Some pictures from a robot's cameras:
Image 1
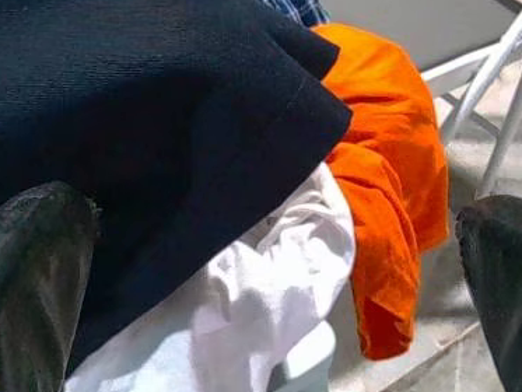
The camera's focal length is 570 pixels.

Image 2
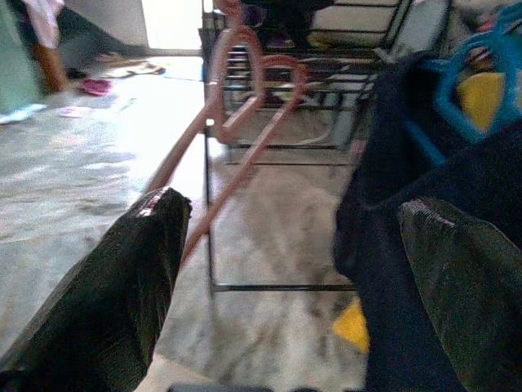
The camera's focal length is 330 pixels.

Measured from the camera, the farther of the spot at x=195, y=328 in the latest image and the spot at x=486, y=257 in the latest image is the spot at x=195, y=328 in the latest image.
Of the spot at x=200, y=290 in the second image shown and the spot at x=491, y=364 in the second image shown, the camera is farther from the spot at x=200, y=290 in the second image shown.
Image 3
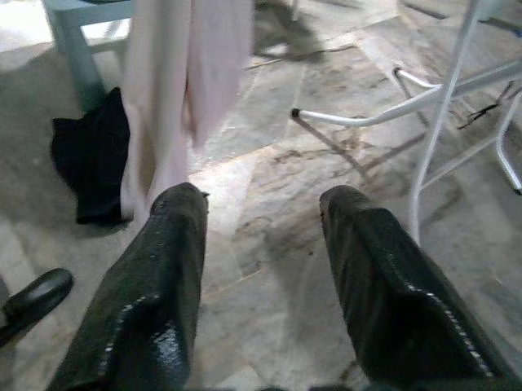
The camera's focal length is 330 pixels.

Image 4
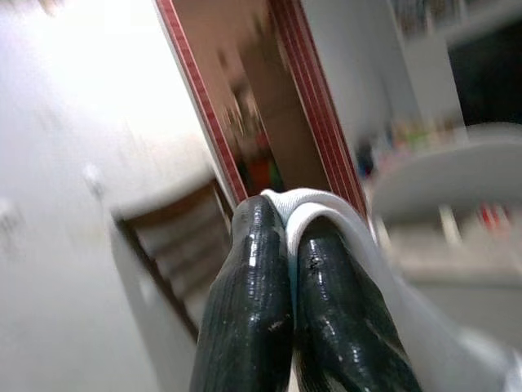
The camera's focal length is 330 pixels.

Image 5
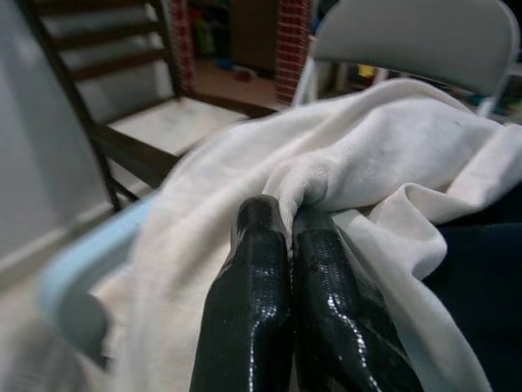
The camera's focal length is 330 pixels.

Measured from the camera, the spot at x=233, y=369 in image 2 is 79.5 centimetres away.
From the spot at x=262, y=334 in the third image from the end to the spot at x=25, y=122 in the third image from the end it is 81.6 centimetres.
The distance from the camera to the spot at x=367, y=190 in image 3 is 96.3 centimetres.
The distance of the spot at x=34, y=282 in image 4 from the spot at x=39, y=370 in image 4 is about 21.4 centimetres.
